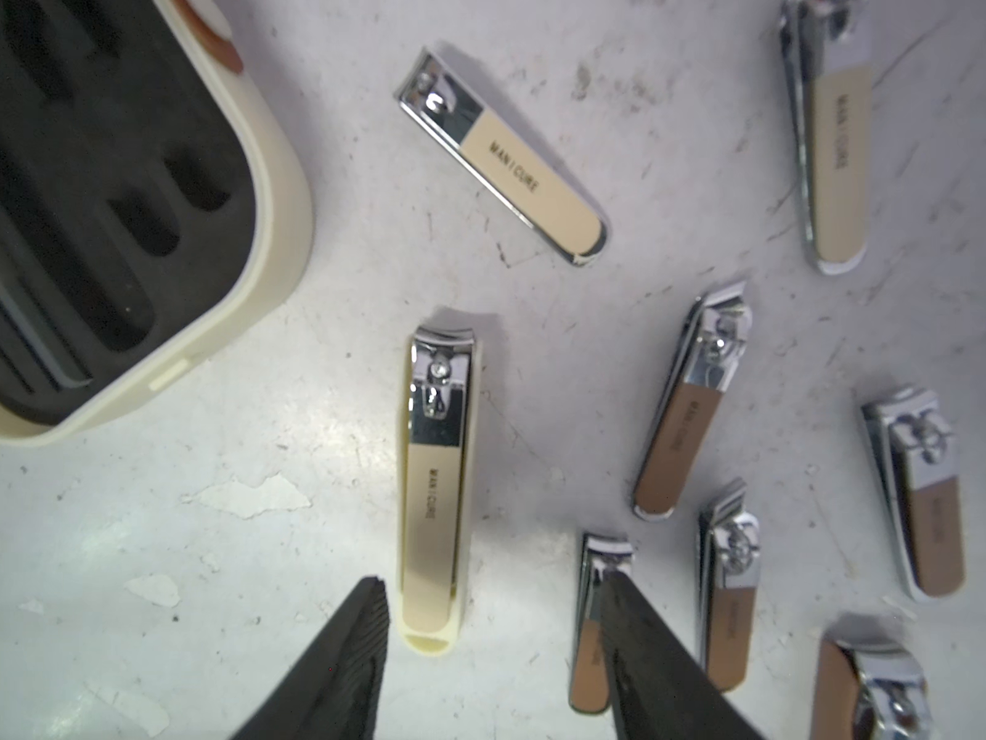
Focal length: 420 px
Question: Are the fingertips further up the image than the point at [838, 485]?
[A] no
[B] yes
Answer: A

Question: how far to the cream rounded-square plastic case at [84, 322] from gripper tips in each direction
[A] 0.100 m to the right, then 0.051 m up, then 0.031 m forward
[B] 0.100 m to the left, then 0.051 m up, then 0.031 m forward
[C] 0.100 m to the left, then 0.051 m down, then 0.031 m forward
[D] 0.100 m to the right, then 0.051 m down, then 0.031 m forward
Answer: B

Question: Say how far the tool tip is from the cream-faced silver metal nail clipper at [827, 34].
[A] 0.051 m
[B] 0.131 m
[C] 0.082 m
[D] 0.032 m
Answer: B

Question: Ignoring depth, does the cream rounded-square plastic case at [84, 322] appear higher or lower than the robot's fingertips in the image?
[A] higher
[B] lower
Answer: A

